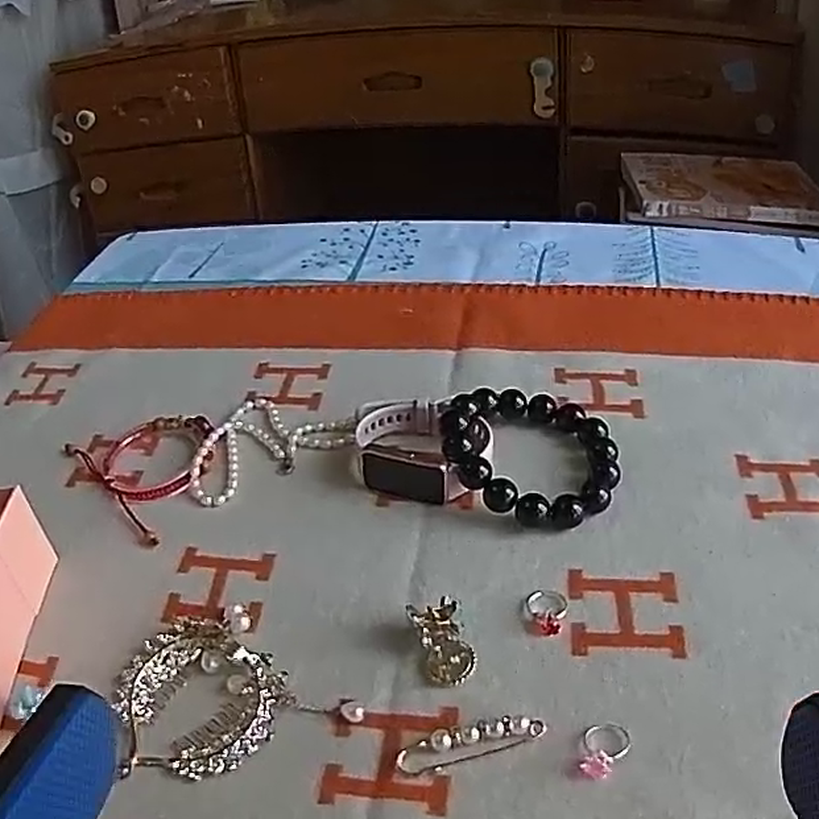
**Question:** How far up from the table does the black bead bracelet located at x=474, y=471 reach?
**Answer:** 0.02 m

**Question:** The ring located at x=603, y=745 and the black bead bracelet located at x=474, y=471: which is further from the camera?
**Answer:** the black bead bracelet

